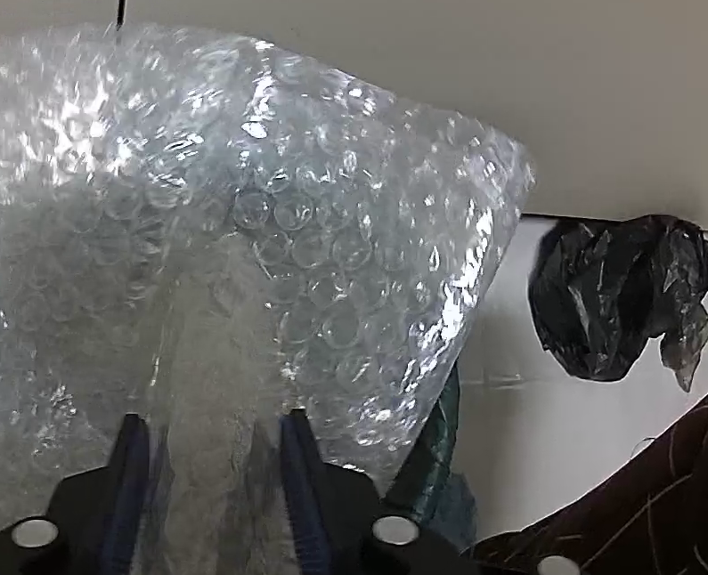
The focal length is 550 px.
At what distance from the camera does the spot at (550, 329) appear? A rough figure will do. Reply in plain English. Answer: From the lens, the spot at (550, 329) is about 685 millimetres away.
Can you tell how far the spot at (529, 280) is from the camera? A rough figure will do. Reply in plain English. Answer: The range from the camera to the spot at (529, 280) is 707 millimetres.
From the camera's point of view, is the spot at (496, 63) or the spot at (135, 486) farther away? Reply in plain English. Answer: Ranking the spot at (135, 486) and the spot at (496, 63) by depth, the farther comes out as the spot at (496, 63).
